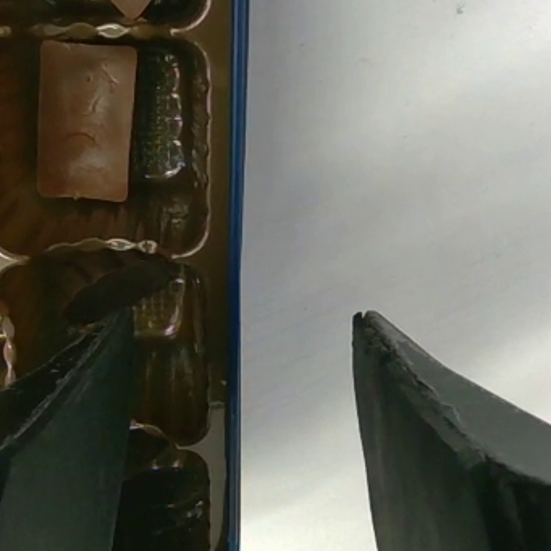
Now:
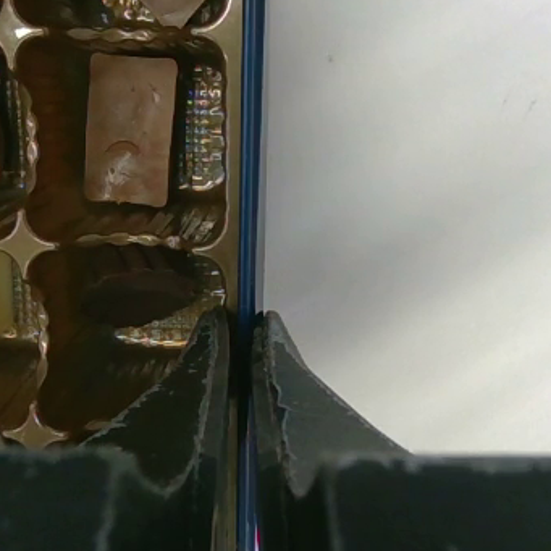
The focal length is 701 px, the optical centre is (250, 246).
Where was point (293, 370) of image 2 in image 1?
on the gripper
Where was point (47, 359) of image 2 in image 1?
moved
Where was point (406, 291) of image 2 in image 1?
[523, 307]
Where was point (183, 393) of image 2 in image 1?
on the gripper
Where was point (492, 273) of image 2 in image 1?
out of view
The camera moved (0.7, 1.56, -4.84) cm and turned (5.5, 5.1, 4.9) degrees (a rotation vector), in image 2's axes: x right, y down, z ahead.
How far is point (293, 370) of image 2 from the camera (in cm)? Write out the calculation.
Same point in image 1: it moves with the camera, so can't triangulate
Depth ≈ 10.5 cm
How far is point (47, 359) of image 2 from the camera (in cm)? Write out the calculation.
Same point in image 1: it moved, so can't triangulate
Depth ≈ 18.7 cm
